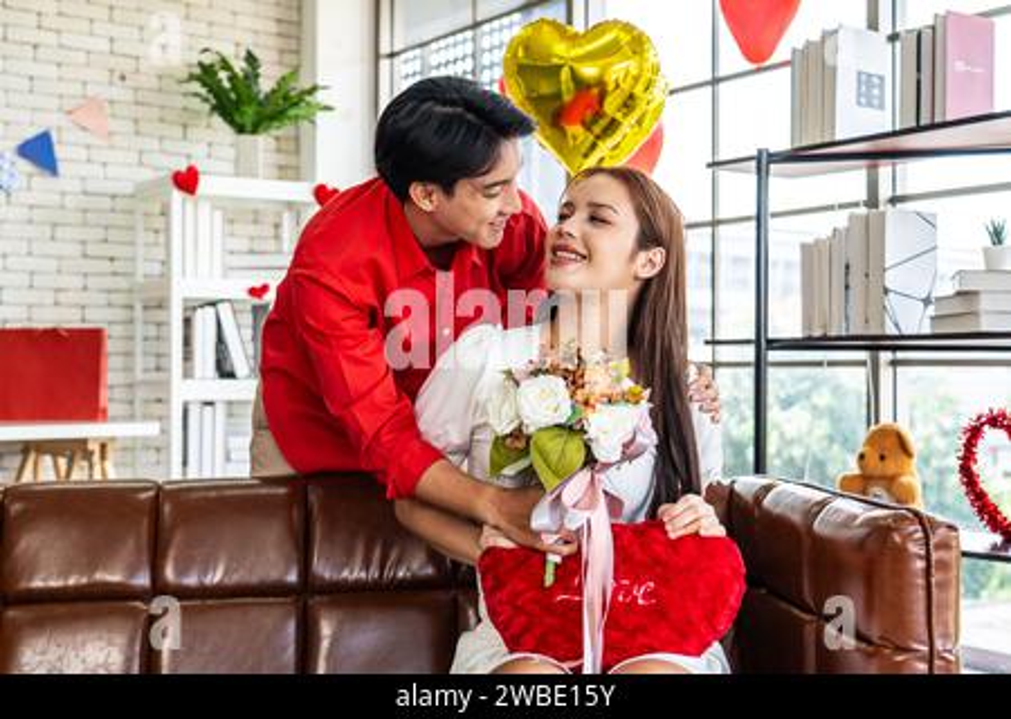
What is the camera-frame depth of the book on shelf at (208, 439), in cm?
557.8
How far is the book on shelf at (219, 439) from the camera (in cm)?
561.7
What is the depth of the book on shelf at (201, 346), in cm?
558.6
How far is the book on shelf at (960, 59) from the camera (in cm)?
291.6
